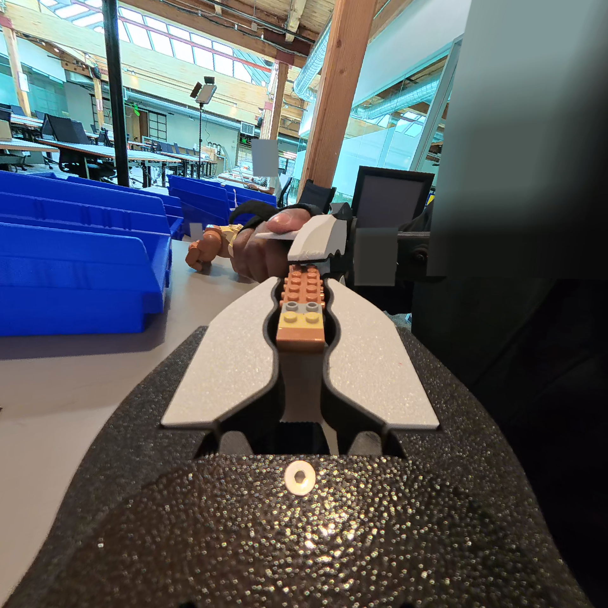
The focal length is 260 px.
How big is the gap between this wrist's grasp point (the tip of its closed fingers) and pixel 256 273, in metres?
0.10

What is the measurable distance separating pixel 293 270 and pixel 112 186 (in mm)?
635

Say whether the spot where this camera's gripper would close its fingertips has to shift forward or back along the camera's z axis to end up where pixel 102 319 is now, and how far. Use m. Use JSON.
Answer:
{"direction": "forward", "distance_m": 0.094}

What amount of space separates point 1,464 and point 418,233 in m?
0.32

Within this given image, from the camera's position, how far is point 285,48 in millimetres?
4477

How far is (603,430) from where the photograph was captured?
0.15 metres

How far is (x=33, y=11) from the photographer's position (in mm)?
4521

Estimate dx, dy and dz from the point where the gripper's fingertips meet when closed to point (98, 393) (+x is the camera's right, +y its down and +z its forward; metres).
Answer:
(-0.152, 0.078, 0.048)

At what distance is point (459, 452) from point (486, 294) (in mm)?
244

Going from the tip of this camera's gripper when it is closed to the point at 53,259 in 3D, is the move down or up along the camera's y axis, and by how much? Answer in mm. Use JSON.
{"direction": "up", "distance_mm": 23}

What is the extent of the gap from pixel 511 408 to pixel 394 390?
20.3 centimetres

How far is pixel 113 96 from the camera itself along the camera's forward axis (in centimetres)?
107.8

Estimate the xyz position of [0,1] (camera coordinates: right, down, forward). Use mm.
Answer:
(-5161, -5145, 4342)

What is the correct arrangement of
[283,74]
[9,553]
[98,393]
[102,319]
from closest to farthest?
[9,553] → [98,393] → [102,319] → [283,74]

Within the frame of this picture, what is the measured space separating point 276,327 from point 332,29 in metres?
1.91

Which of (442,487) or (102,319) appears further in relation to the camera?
(102,319)

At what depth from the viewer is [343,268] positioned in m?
0.23

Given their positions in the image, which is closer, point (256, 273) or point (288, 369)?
point (256, 273)

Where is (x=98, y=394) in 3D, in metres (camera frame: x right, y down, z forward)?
(-0.153, 0.067, 0.190)

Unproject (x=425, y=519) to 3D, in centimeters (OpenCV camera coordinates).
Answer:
(2.1, 3.7, 4.4)

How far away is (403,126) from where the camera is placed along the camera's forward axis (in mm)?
3934

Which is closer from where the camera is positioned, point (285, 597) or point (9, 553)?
point (285, 597)

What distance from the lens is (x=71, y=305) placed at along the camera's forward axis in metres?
0.22

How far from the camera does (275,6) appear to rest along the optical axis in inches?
165.82

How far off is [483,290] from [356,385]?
246 mm

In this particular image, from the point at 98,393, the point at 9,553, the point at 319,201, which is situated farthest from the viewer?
the point at 319,201

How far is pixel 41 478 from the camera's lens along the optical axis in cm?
13.9
